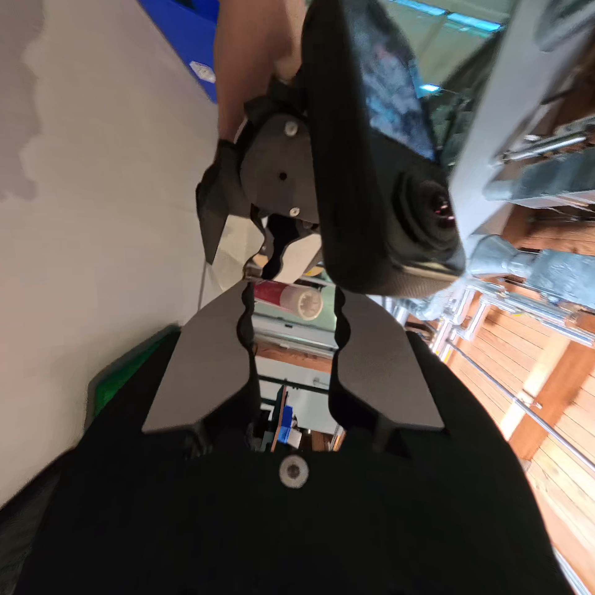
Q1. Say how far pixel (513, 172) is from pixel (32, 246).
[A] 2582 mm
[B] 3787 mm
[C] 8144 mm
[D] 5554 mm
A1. B

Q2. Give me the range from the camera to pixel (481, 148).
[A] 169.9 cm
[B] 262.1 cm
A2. B

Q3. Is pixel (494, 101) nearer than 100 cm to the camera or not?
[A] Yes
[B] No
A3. B

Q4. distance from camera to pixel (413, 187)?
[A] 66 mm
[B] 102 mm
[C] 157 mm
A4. A

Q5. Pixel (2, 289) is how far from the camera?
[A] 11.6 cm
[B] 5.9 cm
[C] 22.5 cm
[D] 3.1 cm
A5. C

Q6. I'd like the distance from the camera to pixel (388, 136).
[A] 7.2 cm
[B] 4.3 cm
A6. A

